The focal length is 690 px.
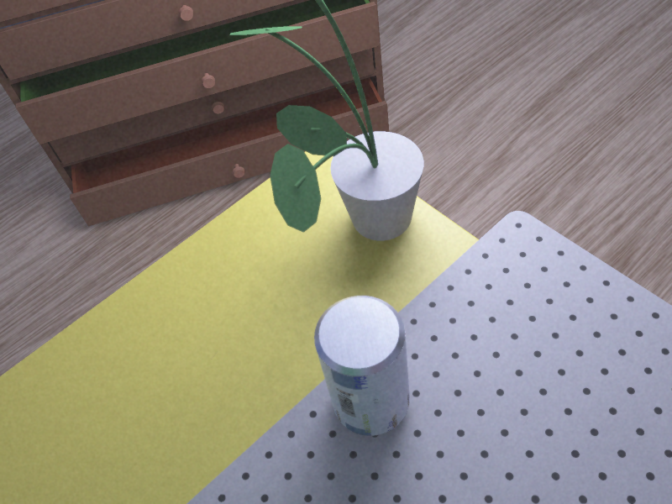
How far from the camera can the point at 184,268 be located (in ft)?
2.303

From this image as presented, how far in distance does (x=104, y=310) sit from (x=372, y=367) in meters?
0.327

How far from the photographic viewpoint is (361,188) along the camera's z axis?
0.633 metres

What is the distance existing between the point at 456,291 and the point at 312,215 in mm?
186

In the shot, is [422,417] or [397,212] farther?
[397,212]

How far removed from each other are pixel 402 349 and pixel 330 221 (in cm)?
25.2

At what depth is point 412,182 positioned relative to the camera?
63.0 cm

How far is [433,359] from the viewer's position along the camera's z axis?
61.0 cm

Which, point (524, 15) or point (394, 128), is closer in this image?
point (394, 128)

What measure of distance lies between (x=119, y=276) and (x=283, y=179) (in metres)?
1.079

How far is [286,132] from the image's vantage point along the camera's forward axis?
616 mm

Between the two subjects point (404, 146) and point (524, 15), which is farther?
point (524, 15)

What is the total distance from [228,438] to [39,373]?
202 millimetres

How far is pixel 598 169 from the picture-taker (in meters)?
1.539

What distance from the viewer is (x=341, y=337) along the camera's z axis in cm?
49.5

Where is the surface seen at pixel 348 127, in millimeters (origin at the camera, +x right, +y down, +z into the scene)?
(28, -288, 1590)

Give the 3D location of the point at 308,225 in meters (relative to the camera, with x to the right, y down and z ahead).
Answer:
(-0.021, -0.020, 0.532)

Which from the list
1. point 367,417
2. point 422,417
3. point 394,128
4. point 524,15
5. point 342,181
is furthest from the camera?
point 524,15

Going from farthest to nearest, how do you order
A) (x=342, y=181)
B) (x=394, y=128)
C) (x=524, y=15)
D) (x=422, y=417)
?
1. (x=524, y=15)
2. (x=394, y=128)
3. (x=342, y=181)
4. (x=422, y=417)

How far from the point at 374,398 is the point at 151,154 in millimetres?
1335

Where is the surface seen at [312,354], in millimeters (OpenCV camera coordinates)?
(-22, 94, 628)

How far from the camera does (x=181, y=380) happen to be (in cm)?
62.8

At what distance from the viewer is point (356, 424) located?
0.556 meters
